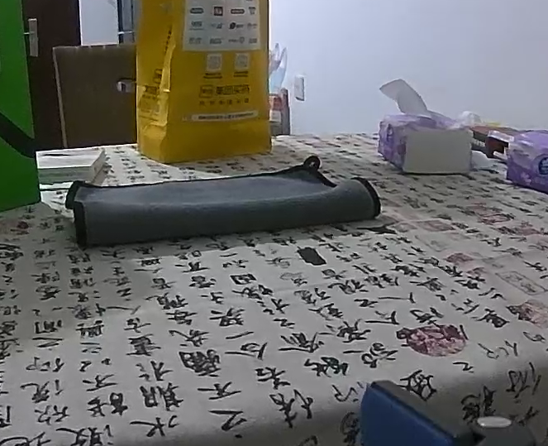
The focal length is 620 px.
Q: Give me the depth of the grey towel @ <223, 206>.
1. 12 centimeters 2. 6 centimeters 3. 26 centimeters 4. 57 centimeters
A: 4.
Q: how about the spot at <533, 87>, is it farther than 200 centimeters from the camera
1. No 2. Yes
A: 1.
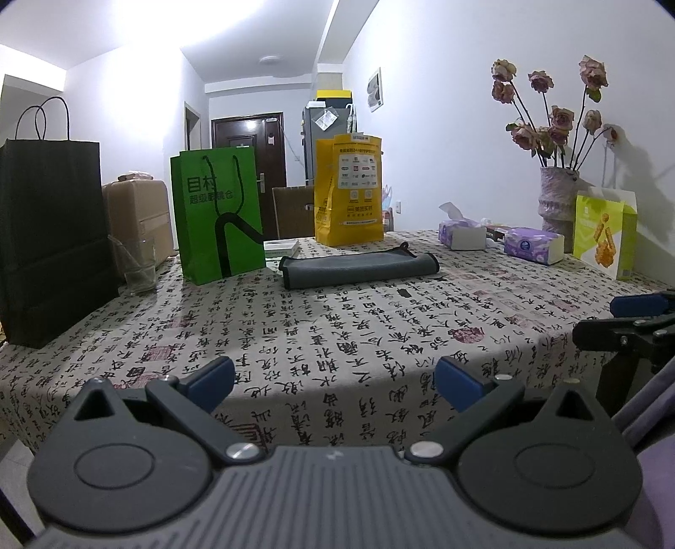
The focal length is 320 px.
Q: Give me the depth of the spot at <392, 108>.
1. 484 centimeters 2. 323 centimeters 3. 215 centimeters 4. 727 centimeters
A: 3.
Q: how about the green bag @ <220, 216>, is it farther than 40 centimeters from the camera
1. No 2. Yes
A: 2.
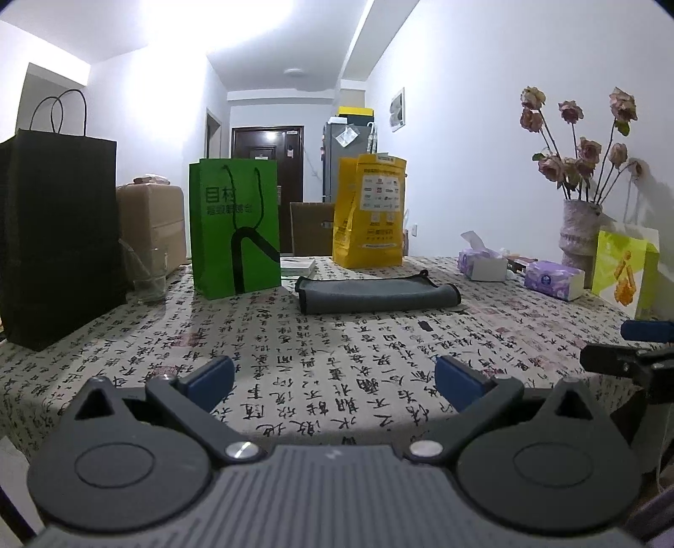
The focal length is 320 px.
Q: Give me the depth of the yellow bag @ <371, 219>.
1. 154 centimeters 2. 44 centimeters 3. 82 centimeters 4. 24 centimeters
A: 3.
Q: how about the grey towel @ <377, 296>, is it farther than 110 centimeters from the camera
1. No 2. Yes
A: 1.
